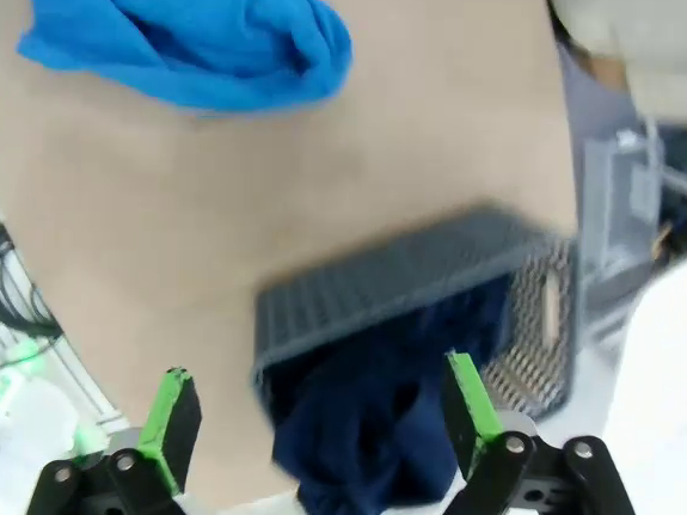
I want the one farther from the camera, the spot at (x=590, y=202) or the spot at (x=424, y=259). Return JSON.
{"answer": "spot at (x=590, y=202)"}
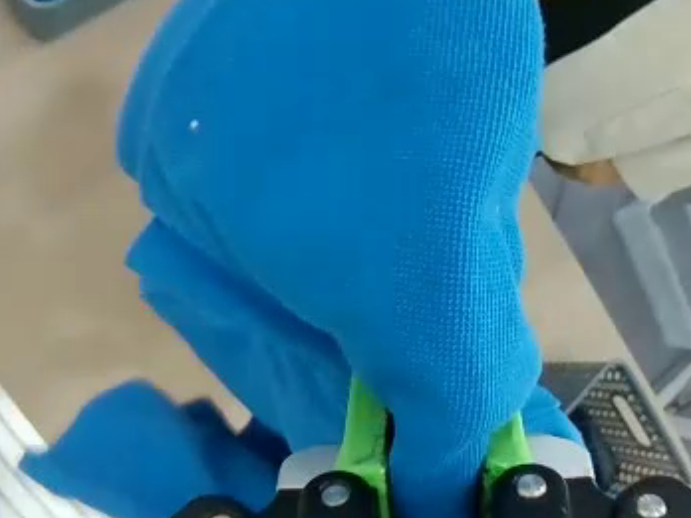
I want the one farther from the camera, the spot at (x=96, y=175) or the spot at (x=668, y=268). Return JSON.
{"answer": "spot at (x=668, y=268)"}
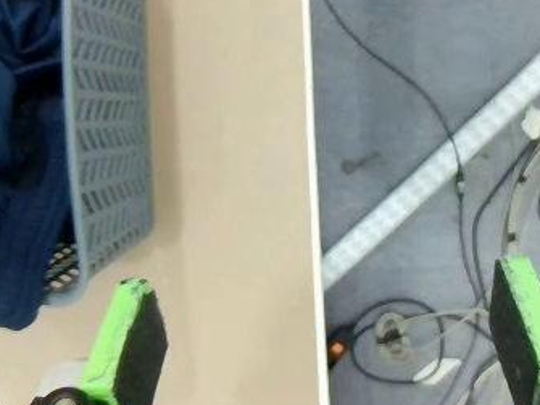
I want the one farther from the camera, the spot at (x=395, y=96) or the spot at (x=318, y=305). Return JSON.
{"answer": "spot at (x=395, y=96)"}
